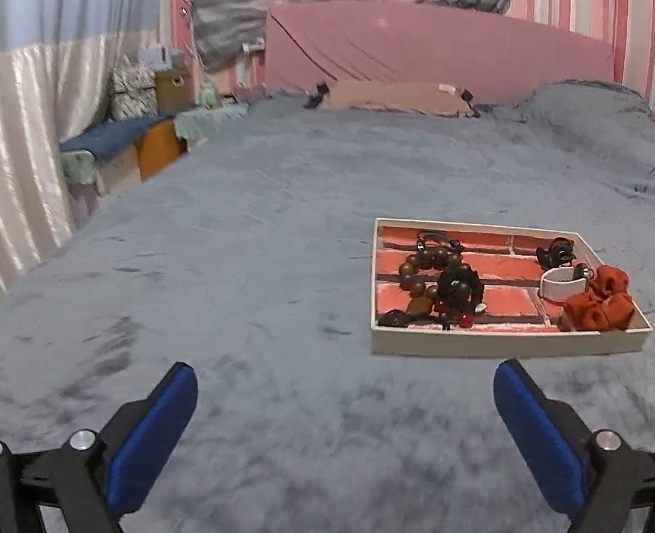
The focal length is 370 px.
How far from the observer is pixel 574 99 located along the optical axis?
4.271 ft

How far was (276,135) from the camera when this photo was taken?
1.088m

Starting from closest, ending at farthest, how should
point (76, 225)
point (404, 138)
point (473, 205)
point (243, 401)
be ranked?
point (243, 401) < point (473, 205) < point (404, 138) < point (76, 225)

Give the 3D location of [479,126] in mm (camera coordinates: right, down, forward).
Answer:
(588, -544, 1288)

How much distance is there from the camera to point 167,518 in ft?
0.681

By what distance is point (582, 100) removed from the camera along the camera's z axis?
1284 mm

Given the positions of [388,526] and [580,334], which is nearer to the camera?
[388,526]

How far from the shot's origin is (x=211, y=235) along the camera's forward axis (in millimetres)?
564

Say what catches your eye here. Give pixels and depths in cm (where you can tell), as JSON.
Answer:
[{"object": "brown bead bracelet", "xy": [413, 277]}, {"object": "tan pillow", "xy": [397, 96], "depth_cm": 161.8}, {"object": "pink headboard", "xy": [439, 46], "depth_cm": 162.8}, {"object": "orange scrunchie", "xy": [599, 307], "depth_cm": 32.1}, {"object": "grey blanket", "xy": [252, 251], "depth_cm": 52.2}, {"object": "blue bench", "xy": [126, 143], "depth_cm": 158.8}]

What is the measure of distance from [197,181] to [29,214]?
97.2cm

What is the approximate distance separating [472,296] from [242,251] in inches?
12.56

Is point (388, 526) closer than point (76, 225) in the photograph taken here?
Yes

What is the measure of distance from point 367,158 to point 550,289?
23.89 inches

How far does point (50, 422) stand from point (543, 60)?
7.509 ft

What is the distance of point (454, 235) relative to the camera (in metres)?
0.532

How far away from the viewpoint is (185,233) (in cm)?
57.1

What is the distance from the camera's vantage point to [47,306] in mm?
402

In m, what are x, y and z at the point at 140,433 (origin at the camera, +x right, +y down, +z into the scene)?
(-0.047, 0.042, 0.077)
